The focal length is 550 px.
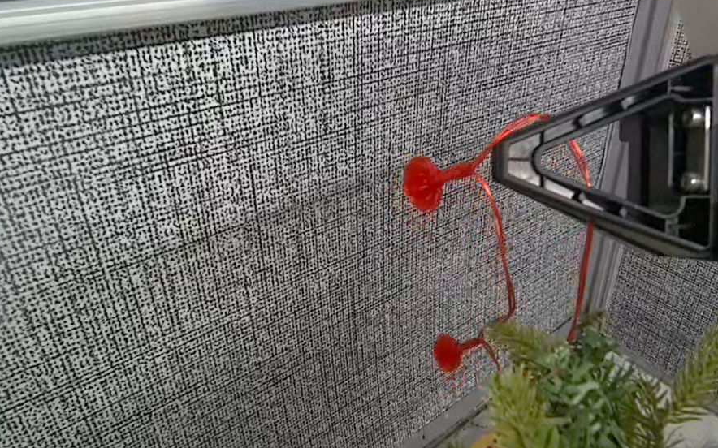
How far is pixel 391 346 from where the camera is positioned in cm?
56.6

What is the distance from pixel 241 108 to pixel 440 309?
321 millimetres

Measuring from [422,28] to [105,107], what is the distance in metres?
0.24

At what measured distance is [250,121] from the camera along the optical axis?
1.250 ft

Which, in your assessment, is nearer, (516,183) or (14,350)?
(516,183)

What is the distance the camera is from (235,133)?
1.238ft

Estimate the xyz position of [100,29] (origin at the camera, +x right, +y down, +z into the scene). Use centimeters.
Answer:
(-12.6, -8.9, 28.4)

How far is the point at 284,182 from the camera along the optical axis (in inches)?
16.37

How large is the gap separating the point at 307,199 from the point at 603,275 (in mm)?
514

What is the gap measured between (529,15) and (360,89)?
0.20 m

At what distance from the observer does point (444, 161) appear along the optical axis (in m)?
0.51

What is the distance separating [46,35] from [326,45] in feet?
0.57

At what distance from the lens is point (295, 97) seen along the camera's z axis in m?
0.39

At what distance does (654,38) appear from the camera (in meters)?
0.61

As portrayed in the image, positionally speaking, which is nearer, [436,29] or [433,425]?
[436,29]

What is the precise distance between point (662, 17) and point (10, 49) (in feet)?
2.01

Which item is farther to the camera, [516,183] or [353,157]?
[353,157]

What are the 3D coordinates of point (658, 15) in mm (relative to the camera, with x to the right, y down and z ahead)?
(338, -219, 597)

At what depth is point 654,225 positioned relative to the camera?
0.18 meters

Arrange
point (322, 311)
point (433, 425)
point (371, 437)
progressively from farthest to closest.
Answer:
point (433, 425) → point (371, 437) → point (322, 311)

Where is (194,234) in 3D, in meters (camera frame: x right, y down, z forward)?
(-0.112, 0.008, 0.387)

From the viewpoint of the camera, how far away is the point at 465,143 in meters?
0.52

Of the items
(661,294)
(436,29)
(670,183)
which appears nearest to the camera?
(670,183)
